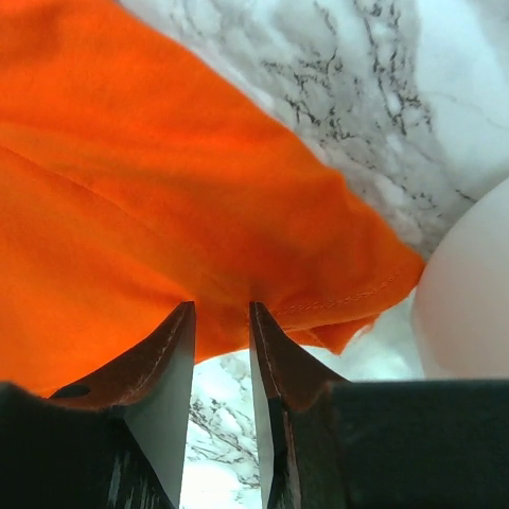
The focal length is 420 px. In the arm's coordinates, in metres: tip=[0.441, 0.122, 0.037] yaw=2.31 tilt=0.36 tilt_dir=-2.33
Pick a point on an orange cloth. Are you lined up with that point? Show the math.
Orange cloth: pixel (92, 185)
Spot straight below the gripper: (223, 294)
Gap right in the picture ~ -0.043 m
Gap up in the picture ~ 0.042 m
Picture right, in the arm's axes = (cos(yaw), sin(yaw)) = (cos(2.31), sin(2.31)) = (-0.674, 0.739)
Picture up, in the arm's axes = (-sin(yaw), cos(yaw)) = (-0.739, -0.674)
Move = gap right * picture right + gap up * picture up = -0.043 * (-0.674, 0.739) + 0.042 * (-0.739, -0.674) = (-0.002, -0.060) m
Goal = tip + move = (0.441, 0.122) + (-0.002, -0.060) = (0.439, 0.062) m
Distance to move = sqrt((-0.002)**2 + (-0.060)**2) = 0.060 m
Lined up (within 0.02 m)? 0.060 >= 0.02, so no
